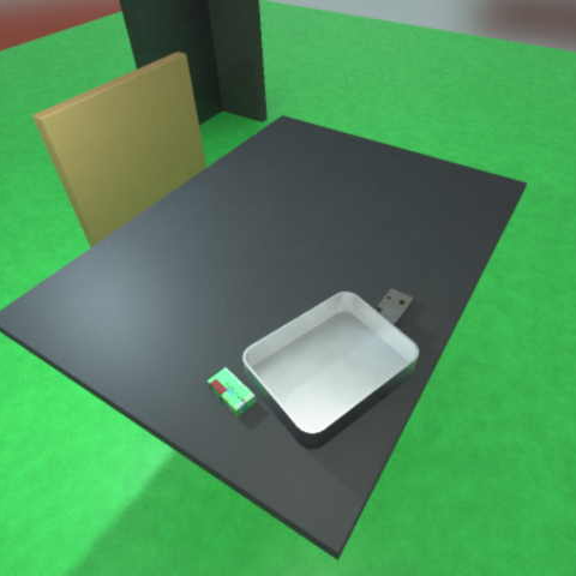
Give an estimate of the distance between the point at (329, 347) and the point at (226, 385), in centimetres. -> Roughly 21.2 cm.
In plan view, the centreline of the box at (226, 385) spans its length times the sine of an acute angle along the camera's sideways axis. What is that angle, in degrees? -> Roughly 41°.
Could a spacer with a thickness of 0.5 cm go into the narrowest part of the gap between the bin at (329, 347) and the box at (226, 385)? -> Yes.
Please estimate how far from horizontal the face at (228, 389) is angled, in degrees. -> Roughly 1°.
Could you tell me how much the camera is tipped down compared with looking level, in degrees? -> Roughly 45°.
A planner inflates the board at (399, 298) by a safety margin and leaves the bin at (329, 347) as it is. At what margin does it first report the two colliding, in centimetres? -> Roughly 4.2 cm.
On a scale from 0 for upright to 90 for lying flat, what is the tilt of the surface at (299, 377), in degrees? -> Roughly 90°.
